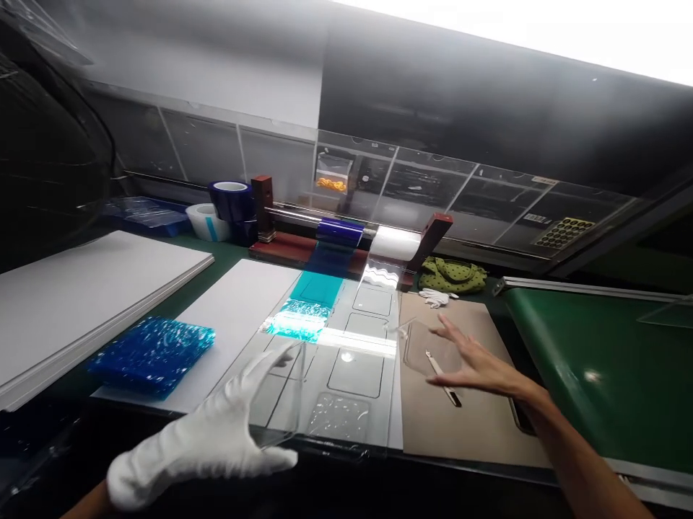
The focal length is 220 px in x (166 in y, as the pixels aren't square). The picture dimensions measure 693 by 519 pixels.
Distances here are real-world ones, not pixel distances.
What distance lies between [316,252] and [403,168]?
410 millimetres

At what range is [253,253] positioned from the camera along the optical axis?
0.756m

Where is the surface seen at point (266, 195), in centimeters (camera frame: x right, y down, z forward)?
(-22.4, -23.9, 64.8)

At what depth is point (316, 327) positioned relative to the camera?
0.593 m

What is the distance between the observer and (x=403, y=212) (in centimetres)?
81.9

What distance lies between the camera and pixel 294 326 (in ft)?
1.920

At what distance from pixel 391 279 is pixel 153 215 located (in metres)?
0.861

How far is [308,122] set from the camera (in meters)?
0.585

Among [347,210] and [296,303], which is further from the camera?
[347,210]

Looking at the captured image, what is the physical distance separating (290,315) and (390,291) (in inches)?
12.86

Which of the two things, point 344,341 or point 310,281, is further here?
point 310,281

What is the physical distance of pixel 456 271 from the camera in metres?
0.812

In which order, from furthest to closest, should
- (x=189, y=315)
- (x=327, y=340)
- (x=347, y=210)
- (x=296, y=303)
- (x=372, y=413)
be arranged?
(x=189, y=315)
(x=347, y=210)
(x=296, y=303)
(x=327, y=340)
(x=372, y=413)

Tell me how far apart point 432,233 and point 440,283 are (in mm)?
258

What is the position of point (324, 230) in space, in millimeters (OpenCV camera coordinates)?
(-65, -114, 674)

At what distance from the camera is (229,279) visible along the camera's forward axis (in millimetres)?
1550

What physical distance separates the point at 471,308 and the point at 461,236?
0.328 m

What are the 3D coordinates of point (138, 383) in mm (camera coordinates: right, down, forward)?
(-359, 285, 410)

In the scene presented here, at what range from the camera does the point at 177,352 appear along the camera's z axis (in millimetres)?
440

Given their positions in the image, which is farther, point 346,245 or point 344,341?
point 346,245

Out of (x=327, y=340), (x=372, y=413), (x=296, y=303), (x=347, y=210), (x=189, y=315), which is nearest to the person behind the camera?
(x=372, y=413)

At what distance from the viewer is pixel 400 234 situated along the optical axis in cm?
65.9

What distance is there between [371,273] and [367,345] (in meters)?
0.263
